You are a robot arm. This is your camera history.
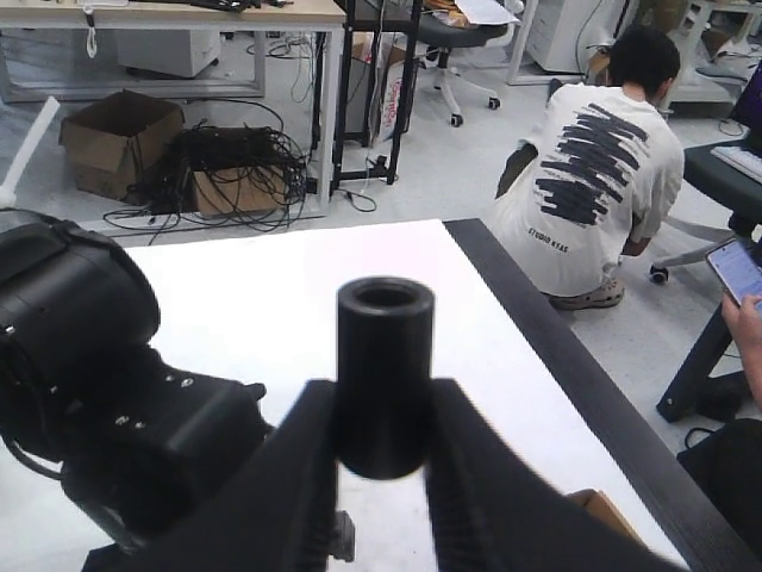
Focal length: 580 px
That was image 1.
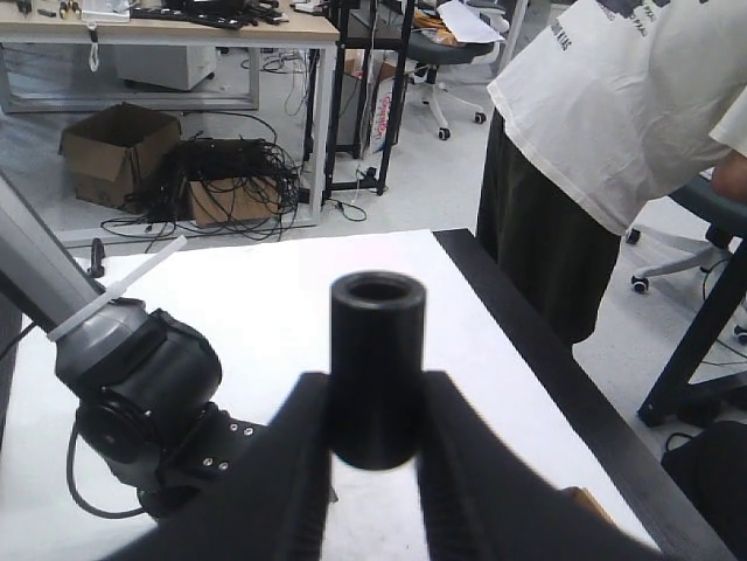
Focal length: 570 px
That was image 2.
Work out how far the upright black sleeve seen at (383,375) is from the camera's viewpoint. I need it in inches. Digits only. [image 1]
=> 4.1
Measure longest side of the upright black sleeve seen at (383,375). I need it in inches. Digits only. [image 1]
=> 1.5
